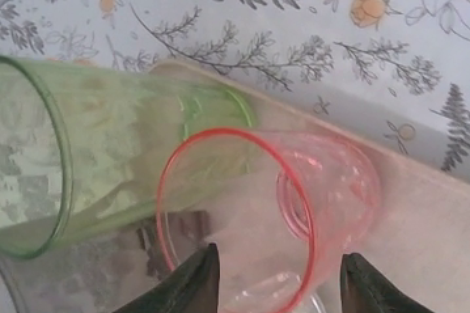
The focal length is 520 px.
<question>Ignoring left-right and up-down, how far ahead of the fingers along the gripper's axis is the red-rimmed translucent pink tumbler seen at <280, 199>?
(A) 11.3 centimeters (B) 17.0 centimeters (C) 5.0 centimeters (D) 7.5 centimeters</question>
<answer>(A)</answer>
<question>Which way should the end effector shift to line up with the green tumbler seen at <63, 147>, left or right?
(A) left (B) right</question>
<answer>(A)</answer>
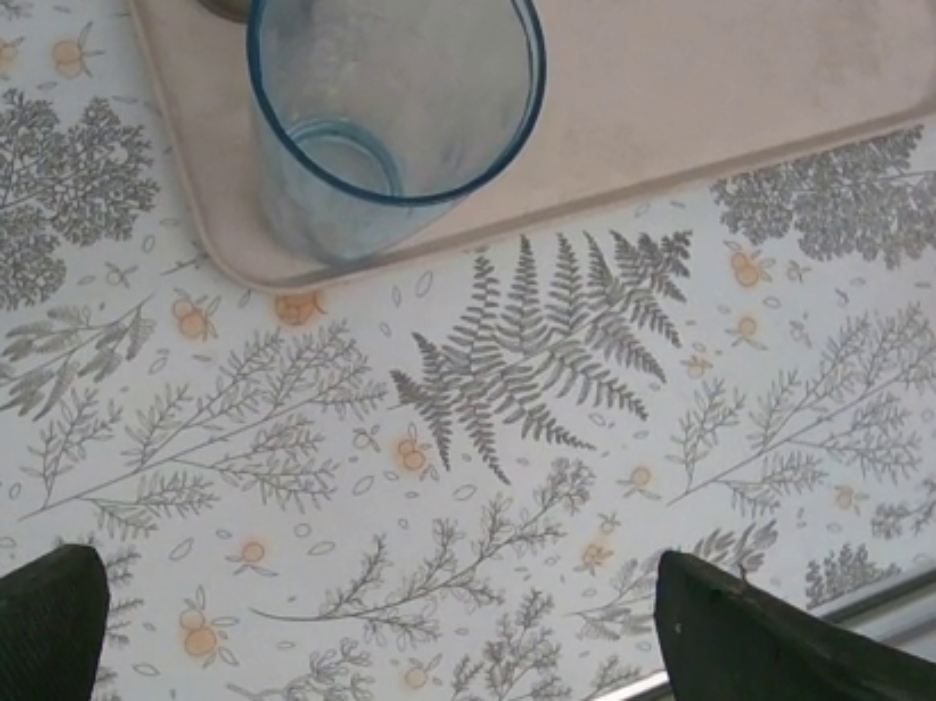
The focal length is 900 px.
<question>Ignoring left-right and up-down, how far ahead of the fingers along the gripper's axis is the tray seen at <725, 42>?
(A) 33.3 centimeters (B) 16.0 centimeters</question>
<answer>(A)</answer>
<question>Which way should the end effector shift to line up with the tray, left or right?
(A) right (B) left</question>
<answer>(A)</answer>
